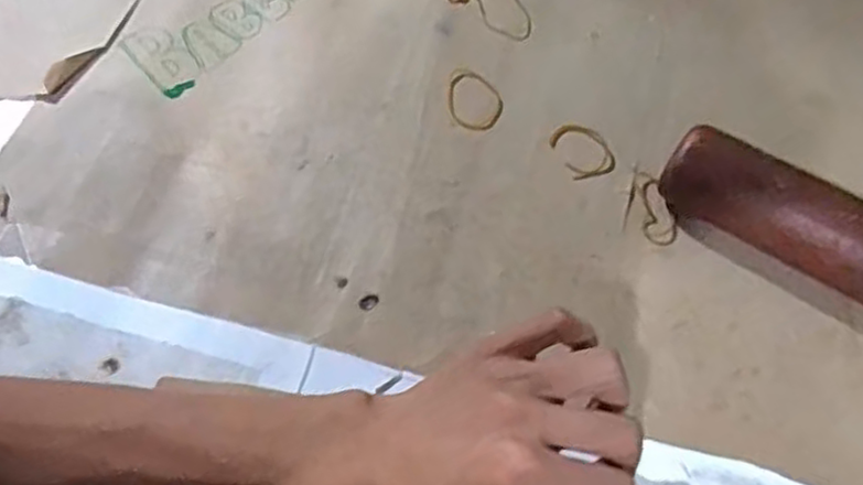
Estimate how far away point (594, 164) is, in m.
0.48
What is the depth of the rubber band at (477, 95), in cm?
50.4
